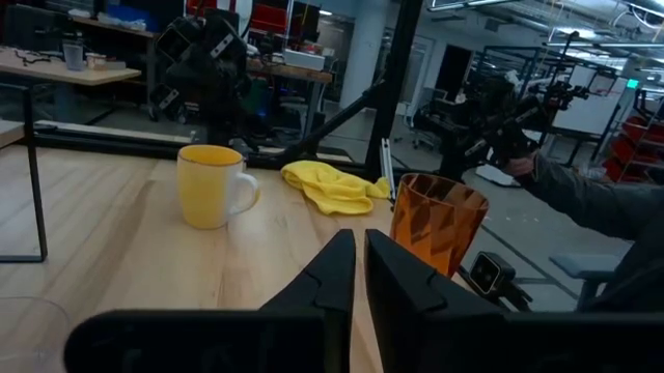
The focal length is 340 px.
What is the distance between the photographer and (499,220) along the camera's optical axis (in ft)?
9.154

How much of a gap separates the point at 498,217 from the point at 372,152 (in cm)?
244.2

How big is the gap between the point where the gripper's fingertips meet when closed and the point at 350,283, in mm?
38

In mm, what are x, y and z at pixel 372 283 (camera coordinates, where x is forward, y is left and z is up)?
(94, -11, -26)

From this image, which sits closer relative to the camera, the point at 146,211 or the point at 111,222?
the point at 111,222

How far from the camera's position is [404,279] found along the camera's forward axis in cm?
7.1

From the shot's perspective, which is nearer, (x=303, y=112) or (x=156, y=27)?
(x=303, y=112)

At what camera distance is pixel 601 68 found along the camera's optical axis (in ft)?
13.183

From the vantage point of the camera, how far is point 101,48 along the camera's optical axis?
11.351 feet

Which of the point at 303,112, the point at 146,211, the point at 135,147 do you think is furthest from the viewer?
the point at 303,112

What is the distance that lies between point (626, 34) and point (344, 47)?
3.703 metres

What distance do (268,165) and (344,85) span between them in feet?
13.705

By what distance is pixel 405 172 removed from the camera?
873 mm

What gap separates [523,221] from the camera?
2886 millimetres

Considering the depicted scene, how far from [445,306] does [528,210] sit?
3.640 meters

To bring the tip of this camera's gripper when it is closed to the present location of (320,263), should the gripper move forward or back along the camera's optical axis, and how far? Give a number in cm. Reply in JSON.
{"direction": "back", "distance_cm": 3.1}

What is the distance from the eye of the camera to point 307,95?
9.132 feet

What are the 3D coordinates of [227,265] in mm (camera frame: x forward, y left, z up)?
(415, 132, -94)

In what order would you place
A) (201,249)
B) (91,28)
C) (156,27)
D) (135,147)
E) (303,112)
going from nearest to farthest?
(201,249), (135,147), (303,112), (91,28), (156,27)

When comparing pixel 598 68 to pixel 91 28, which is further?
pixel 598 68

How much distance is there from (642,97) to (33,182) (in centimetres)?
541.4

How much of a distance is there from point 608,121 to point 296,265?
16.558 feet

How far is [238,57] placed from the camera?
54.6 centimetres

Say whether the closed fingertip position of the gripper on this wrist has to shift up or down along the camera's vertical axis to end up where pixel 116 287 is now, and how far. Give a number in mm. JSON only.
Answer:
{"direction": "down", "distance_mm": 82}

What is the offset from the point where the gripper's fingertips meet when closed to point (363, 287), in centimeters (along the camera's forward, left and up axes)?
(31.9, -2.7, -10.5)

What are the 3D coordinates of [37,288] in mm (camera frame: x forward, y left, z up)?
(322, 287, -96)

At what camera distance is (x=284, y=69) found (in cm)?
221.2
